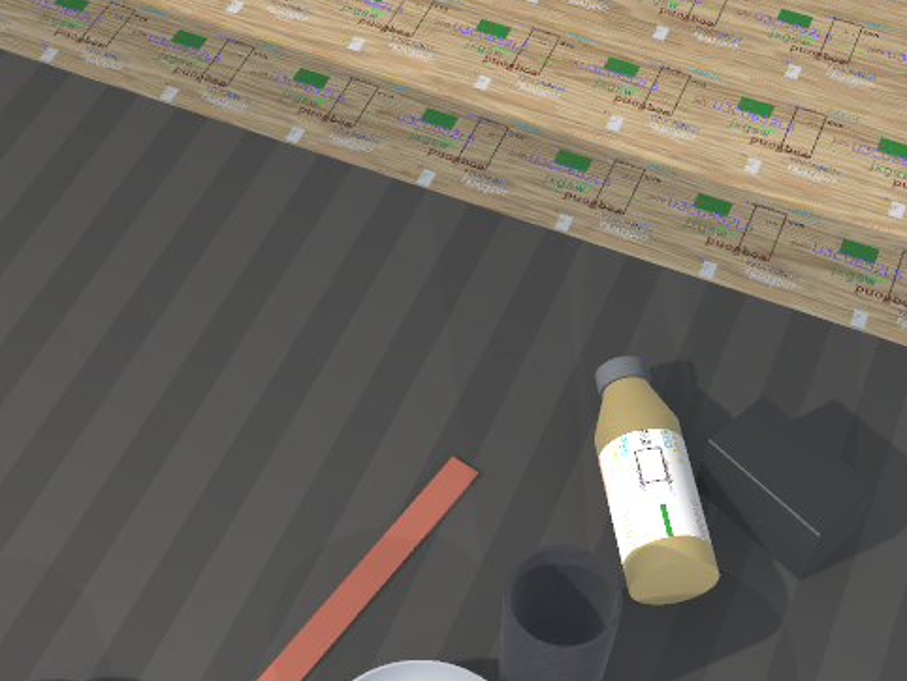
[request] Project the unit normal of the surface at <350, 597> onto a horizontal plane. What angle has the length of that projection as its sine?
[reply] 0°
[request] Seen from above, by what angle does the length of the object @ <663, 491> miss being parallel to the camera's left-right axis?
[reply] 82°
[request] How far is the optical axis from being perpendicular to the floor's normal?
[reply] 53°
